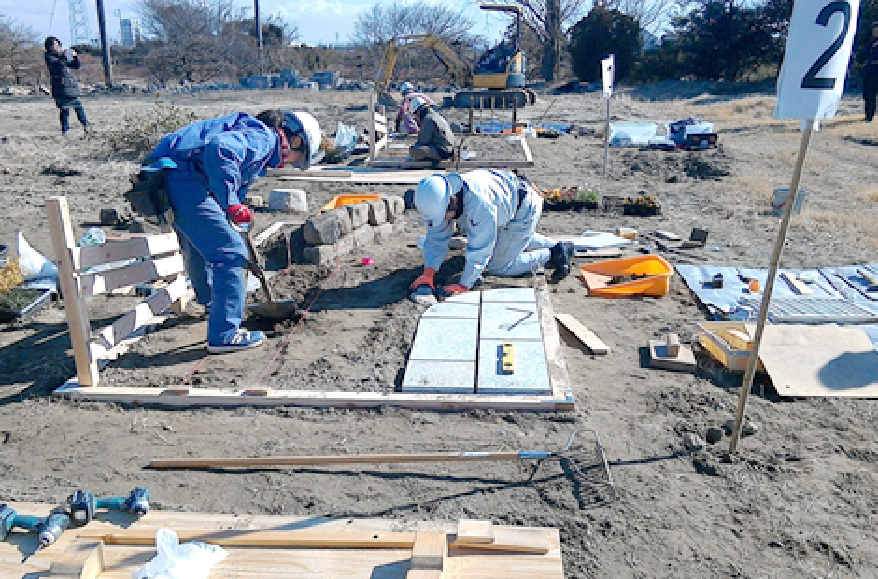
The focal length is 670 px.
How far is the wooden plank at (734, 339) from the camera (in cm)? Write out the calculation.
Opposite edges: (721, 335), (750, 347)
Real span ≈ 21.4 cm
Apparent span = sqrt((750 - 721)^2 + (347 - 335)^2) = 31 px
Depth = focal length * real span / apparent span = 670 * 21.4 / 31 = 462.5 cm
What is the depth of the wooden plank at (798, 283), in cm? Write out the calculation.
Opposite edges: (783, 271), (807, 295)
Real span ≈ 30.0 cm
Apparent span = sqrt((807 - 783)^2 + (295 - 271)^2) = 34 px
Depth = focal length * real span / apparent span = 670 * 30.0 / 34 = 591.2 cm
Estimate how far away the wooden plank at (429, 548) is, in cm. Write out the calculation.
Opposite edges: (428, 531), (428, 569)
Real span ≈ 14.2 cm
Apparent span = 569 - 531 = 38 px
Depth = focal length * real span / apparent span = 670 * 14.2 / 38 = 250.4 cm
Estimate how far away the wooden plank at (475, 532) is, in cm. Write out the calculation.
Opposite edges: (456, 530), (493, 531)
Real span ≈ 15.1 cm
Apparent span = sqrt((493 - 456)^2 + (531 - 530)^2) = 37 px
Depth = focal length * real span / apparent span = 670 * 15.1 / 37 = 273.4 cm
